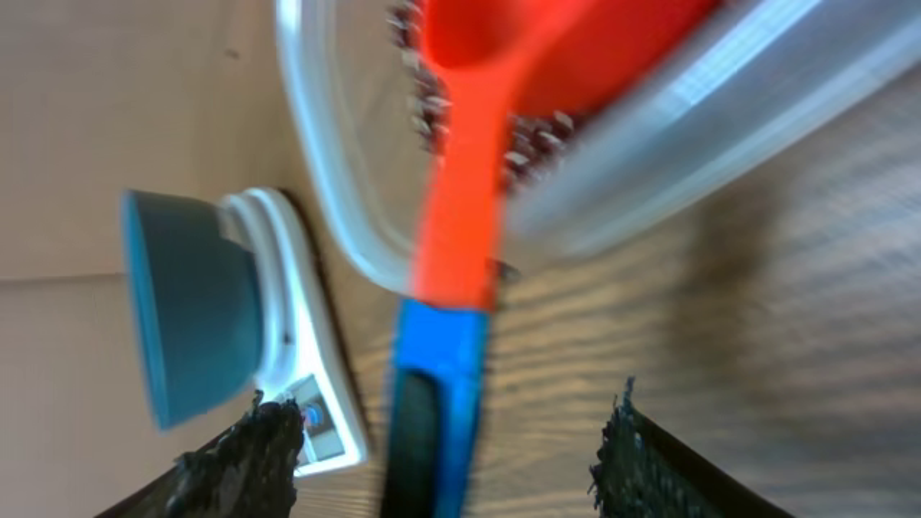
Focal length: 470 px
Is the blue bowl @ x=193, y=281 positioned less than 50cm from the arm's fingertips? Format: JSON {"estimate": true}
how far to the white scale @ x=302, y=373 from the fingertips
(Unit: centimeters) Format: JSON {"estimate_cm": 25.0}
